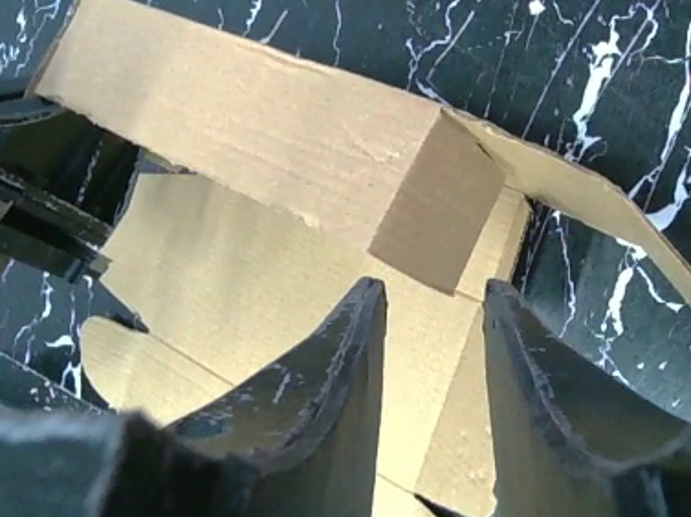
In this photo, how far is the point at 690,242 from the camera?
25.6 cm

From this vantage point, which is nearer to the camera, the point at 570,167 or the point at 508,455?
the point at 508,455

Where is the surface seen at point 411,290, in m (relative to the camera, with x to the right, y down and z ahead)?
(0.030, 0.014, 0.318)

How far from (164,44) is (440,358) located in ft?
0.548

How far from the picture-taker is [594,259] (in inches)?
10.85

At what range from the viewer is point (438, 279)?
227 mm

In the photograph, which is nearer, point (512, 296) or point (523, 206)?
point (512, 296)

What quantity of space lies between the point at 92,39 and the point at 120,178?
0.202ft

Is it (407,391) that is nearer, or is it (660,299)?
(660,299)

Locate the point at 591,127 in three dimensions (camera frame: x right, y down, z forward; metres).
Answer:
(0.098, -0.052, 0.276)

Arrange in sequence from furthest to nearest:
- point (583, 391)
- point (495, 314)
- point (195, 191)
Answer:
point (195, 191)
point (495, 314)
point (583, 391)

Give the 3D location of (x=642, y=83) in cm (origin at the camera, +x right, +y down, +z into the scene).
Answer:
(11.6, -6.8, 26.5)

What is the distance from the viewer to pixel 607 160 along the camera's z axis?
0.273 meters

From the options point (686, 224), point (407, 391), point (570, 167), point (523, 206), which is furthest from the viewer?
point (407, 391)

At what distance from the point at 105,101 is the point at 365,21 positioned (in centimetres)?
12.4

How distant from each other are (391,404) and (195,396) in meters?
0.113

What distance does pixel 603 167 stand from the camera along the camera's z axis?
10.78 inches

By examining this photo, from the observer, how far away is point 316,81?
0.761 ft

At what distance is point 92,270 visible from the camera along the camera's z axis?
0.309 metres

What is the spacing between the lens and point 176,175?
1.285 feet

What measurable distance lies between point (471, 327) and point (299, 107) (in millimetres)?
124

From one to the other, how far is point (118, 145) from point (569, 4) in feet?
0.654

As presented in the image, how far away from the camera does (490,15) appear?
0.299m
